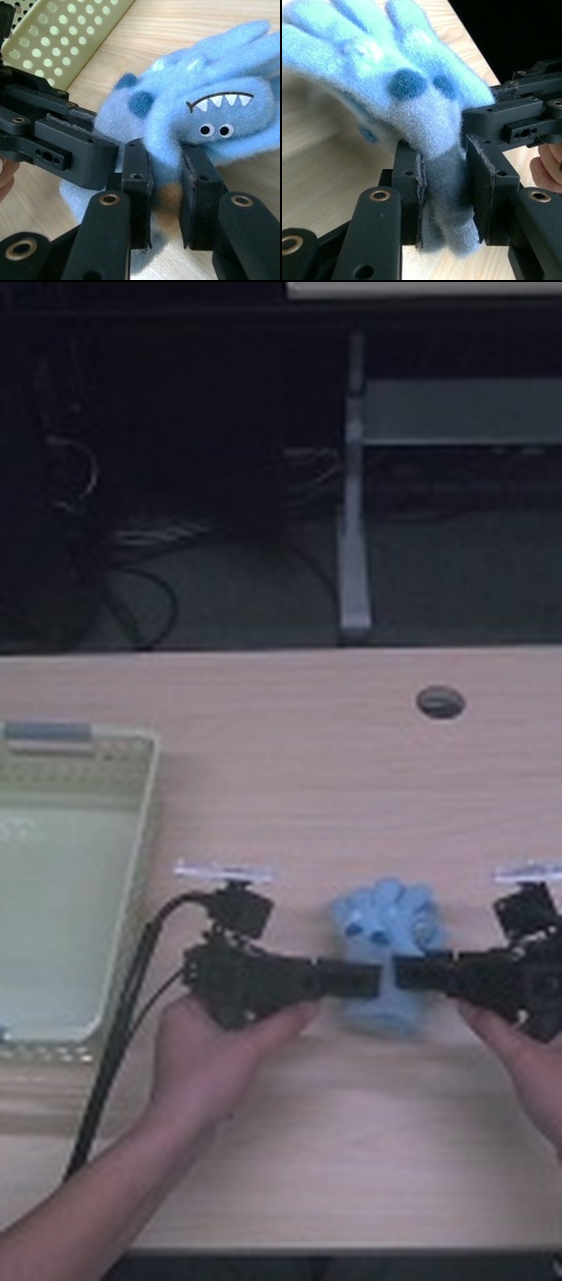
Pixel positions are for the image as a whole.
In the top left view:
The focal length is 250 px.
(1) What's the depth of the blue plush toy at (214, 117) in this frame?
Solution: 8.8 centimetres.
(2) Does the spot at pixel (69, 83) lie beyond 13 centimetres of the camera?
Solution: Yep.
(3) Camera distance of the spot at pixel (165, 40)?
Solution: 24.4 centimetres.
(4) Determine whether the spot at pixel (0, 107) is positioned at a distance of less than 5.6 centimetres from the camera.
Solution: Nope.
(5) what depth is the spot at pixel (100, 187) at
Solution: 11.0 centimetres.
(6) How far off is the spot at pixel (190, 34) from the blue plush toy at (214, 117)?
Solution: 16.6 centimetres.
